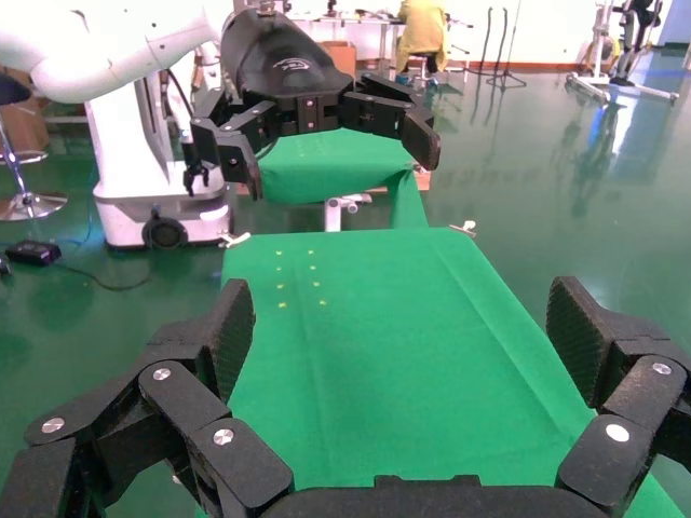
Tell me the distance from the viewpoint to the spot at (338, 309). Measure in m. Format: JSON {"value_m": 0.863}
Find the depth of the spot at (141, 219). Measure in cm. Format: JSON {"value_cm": 198.3}
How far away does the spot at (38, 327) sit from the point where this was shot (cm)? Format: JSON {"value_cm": 165.7}
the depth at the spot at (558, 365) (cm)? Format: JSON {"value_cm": 73.5}
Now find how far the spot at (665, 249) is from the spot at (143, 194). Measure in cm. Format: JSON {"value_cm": 233.8}
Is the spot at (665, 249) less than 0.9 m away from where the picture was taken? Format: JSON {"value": false}
